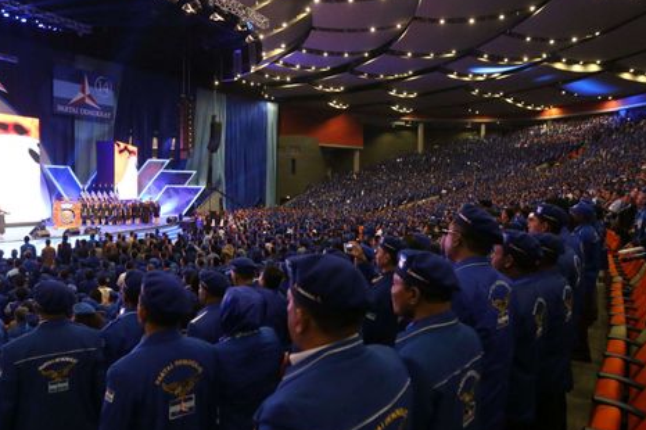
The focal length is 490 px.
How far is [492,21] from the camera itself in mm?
18520

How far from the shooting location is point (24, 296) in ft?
17.6

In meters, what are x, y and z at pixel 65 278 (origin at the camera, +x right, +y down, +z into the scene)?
(-3.56, 0.87, 6.43)

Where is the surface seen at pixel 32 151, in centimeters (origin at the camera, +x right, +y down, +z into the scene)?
(-1079, -234, 1721)

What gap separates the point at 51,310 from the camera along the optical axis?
2549 millimetres

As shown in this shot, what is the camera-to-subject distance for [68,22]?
655 inches

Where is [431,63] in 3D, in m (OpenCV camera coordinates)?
(5.35, -7.59, 24.88)

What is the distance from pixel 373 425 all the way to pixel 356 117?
130 feet

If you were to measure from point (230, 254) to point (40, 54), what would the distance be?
15326 mm

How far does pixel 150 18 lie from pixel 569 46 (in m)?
17.7

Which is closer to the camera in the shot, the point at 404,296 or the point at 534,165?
the point at 404,296

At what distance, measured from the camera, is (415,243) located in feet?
13.9

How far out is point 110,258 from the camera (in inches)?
346

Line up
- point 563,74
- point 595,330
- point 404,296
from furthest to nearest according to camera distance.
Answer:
point 563,74 → point 595,330 → point 404,296

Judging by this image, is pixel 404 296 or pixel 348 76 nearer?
pixel 404 296

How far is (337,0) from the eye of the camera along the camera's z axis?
15.9 meters

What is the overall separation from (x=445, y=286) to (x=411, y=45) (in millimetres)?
21105

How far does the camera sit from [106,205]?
19.9 m

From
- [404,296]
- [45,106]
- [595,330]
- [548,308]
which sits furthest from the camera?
[45,106]

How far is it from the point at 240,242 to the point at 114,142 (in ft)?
41.1

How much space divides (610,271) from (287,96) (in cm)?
2708

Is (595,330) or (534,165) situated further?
(534,165)

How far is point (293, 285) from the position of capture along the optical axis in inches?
54.1
